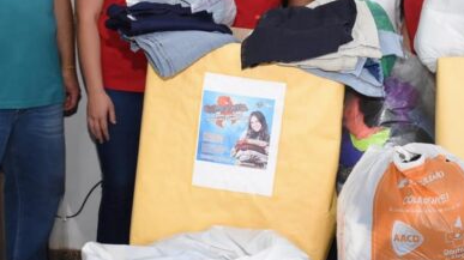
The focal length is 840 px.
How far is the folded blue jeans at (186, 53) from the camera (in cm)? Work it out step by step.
Endpoints: (146, 58), (237, 40)
True span ≈ 22.8 cm
Apparent span = √((237 - 146)² + (58 - 40)²) = 93 px
Distance from the camera = focal length × true span / apparent span = 840 × 22.8 / 93 = 205.9 cm
